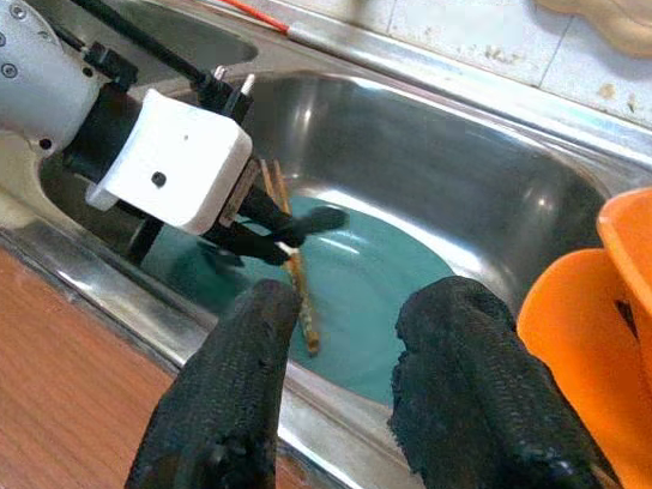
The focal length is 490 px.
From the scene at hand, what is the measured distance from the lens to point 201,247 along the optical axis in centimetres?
36.9

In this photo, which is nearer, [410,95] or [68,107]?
[68,107]

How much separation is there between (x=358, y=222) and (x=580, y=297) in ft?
0.730

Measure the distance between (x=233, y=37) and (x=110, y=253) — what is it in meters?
0.447

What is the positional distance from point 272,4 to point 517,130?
37.3 cm

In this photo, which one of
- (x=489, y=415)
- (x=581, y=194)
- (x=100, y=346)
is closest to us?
(x=489, y=415)

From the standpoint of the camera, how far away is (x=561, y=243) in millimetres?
417

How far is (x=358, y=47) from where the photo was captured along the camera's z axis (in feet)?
1.890

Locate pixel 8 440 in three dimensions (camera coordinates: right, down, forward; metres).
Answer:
(-0.101, 0.062, 0.148)

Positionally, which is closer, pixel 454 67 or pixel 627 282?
pixel 627 282

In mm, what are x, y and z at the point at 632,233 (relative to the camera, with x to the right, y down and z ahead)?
(133, -5, 212)

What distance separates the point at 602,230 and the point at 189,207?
0.496ft

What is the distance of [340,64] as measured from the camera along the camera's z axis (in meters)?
0.553

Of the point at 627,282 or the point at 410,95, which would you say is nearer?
the point at 627,282

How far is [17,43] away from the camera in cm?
19.2

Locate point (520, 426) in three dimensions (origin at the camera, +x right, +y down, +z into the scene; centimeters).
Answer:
(2.5, 2.3, 6.1)

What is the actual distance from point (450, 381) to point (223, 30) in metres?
0.615

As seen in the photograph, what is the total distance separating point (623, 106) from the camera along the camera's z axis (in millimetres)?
489

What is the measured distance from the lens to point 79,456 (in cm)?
14.8

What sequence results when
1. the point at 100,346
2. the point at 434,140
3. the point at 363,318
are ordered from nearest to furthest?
the point at 100,346, the point at 363,318, the point at 434,140

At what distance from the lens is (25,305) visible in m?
0.195

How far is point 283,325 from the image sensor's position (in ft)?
0.293

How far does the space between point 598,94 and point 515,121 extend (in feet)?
0.282
